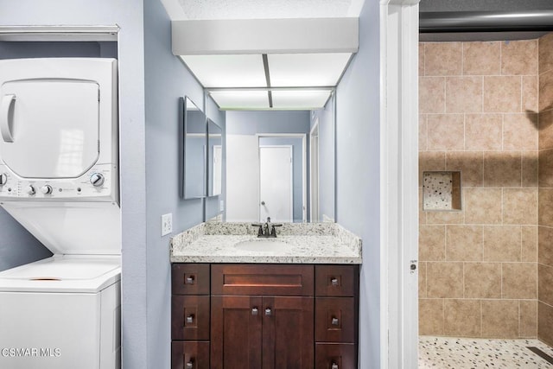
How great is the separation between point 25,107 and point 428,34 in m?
2.28

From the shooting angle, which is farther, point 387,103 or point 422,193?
point 422,193

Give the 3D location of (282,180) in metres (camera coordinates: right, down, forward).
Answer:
(0.05, -0.04, 2.39)

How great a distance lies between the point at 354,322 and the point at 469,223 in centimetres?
136

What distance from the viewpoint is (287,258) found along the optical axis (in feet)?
5.51

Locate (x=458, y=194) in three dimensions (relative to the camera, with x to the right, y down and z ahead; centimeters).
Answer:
(149, 8, 233)

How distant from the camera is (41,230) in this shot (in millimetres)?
1530

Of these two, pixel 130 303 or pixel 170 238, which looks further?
pixel 170 238

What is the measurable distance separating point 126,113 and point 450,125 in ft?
7.63

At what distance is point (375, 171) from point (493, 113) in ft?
5.18

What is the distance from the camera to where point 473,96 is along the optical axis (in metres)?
2.28

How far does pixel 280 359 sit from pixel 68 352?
1.08 metres

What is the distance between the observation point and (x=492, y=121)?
2266mm

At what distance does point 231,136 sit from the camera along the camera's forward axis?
2.43m

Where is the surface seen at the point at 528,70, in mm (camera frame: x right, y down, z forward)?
(1999, -905, 2252)

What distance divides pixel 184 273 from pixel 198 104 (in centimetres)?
124

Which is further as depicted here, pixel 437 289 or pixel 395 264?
pixel 437 289

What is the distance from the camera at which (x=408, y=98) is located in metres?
1.28

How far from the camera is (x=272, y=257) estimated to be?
1.68 metres

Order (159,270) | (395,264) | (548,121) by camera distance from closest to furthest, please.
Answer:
(395,264) < (159,270) < (548,121)

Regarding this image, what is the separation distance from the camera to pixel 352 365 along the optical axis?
167cm

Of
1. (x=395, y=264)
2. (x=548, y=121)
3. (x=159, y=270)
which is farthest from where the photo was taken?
(x=548, y=121)

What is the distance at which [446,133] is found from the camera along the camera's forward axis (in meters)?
2.29
